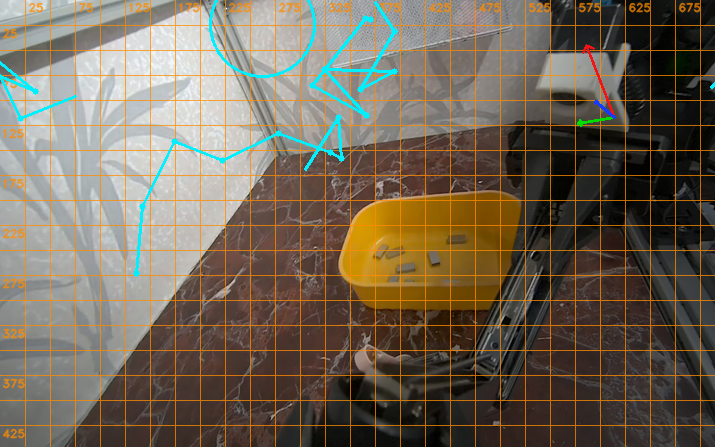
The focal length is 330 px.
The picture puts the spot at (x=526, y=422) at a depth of 31.0 cm.
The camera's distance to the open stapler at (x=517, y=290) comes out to 20.8 cm.
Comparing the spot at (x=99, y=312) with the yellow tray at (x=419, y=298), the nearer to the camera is the yellow tray at (x=419, y=298).
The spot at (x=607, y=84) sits 16.8 cm from the camera.
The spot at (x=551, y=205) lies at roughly 23.5 cm from the camera.
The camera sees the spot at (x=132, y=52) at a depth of 60.6 cm.
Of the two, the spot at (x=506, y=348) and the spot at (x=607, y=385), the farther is the spot at (x=607, y=385).
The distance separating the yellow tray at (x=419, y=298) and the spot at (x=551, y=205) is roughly 20.5 cm.
